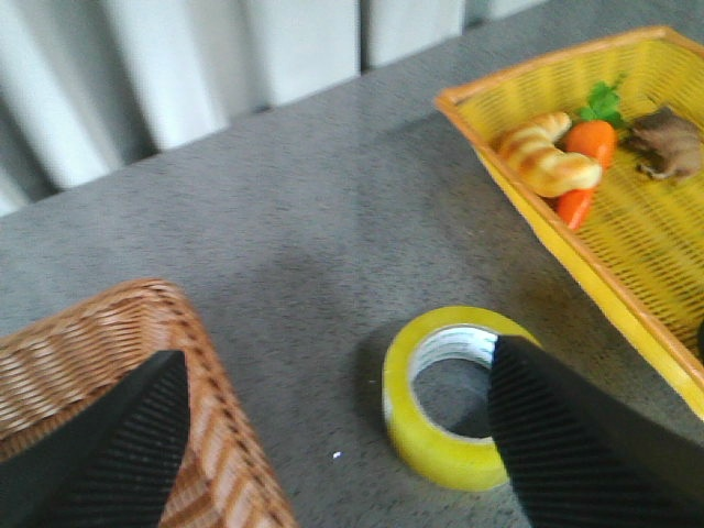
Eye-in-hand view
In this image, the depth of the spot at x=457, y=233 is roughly 48.1 centimetres.
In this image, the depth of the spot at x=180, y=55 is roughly 50.6 centimetres.
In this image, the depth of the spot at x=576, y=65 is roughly 50.2 centimetres.
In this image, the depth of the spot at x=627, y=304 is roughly 37.1 centimetres.
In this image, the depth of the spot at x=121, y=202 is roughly 53.0 centimetres.
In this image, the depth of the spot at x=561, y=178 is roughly 44.6 centimetres.
